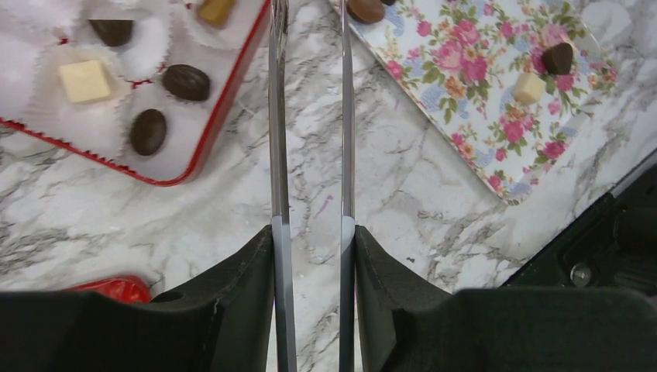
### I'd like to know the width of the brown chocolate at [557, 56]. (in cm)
approximately 3.1 centimetres

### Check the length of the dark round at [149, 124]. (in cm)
approximately 3.6 centimetres

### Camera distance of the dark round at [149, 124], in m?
approximately 0.256 metres

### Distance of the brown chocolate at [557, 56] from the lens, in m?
approximately 0.350 metres

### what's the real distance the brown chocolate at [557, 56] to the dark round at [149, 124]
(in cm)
approximately 40.0 centimetres

